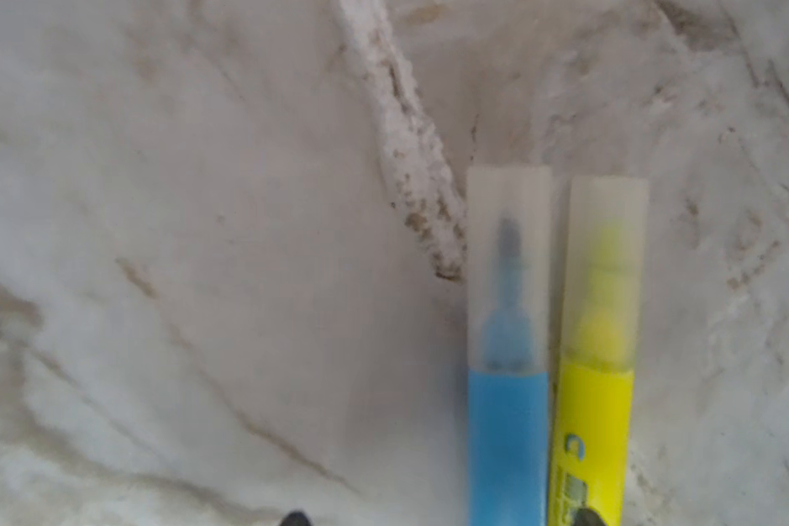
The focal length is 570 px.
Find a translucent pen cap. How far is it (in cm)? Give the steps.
Pixel: (507, 193)
Opposite edges: (465, 269), (549, 269)
Apparent span = 549 − 465 = 84 px
True span ≈ 1.8 cm
Depth = focal length × true span / apparent span = 570 × 1.8 / 84 = 12.2 cm
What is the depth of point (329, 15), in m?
0.10
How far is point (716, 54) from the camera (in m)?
0.12
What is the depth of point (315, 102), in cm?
10.0
